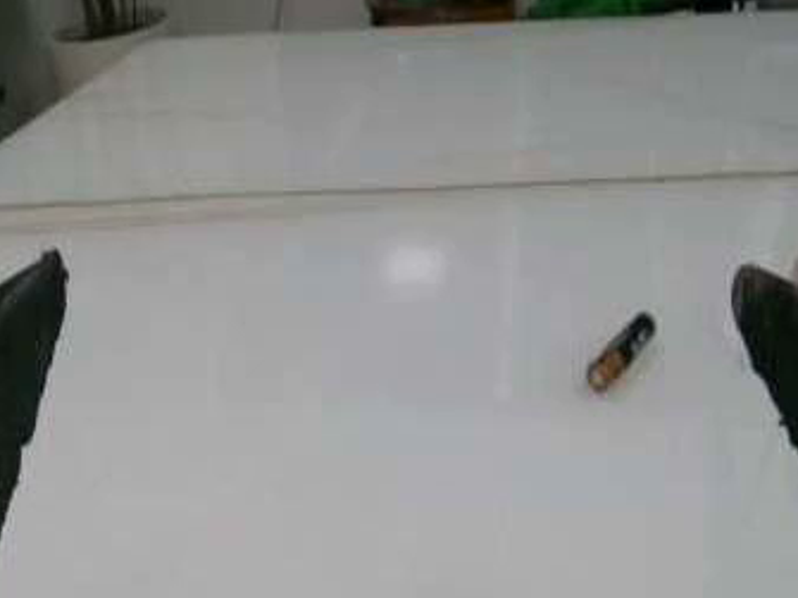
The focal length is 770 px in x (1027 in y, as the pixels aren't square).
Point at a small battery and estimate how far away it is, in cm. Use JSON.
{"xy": [632, 341], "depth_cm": 29.8}
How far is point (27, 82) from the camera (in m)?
2.79
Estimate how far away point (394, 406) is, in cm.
30.3
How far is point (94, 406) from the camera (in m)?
0.33
